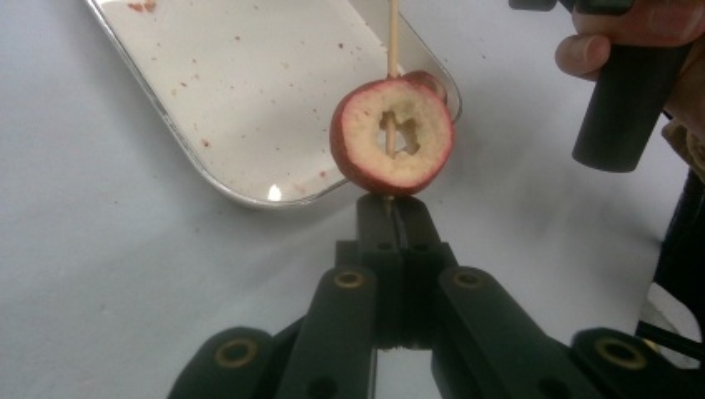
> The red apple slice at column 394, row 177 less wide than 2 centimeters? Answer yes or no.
no
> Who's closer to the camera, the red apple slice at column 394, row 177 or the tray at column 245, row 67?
the red apple slice
